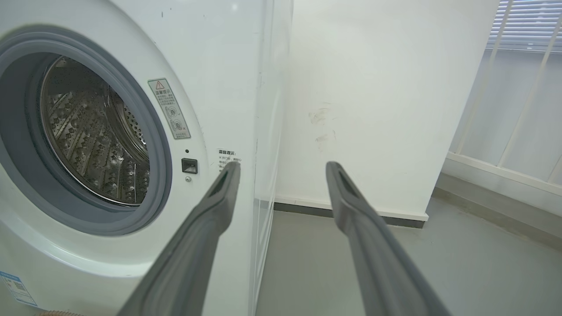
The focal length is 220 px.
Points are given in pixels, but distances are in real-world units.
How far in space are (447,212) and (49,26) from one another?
152.4 centimetres

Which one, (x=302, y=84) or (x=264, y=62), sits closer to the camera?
(x=264, y=62)

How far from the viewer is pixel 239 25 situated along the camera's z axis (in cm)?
22.8

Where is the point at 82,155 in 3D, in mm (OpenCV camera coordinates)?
(-565, -3, 598)

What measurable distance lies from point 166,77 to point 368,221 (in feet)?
0.956

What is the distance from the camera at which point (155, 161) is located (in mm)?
317

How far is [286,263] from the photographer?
755 mm

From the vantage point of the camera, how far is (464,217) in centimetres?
107.4

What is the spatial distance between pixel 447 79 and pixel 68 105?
121.0cm

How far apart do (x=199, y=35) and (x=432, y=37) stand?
0.843 m

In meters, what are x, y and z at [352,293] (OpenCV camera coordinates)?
(0.224, 0.428, 0.659)

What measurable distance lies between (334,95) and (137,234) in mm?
758

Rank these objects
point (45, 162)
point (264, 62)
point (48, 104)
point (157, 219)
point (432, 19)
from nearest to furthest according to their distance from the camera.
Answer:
point (264, 62) < point (157, 219) < point (45, 162) < point (48, 104) < point (432, 19)

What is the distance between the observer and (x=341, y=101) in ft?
2.776

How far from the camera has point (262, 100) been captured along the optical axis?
273mm

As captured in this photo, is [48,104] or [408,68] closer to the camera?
[48,104]

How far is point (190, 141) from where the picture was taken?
0.303 m

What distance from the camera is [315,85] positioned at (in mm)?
840

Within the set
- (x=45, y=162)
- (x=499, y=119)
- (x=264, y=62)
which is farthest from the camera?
(x=499, y=119)

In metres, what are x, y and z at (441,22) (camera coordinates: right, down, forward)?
(0.551, -0.459, 0.713)

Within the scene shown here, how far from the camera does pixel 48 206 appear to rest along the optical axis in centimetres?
38.2

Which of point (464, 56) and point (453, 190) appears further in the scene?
point (453, 190)

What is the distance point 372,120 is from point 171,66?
0.780m
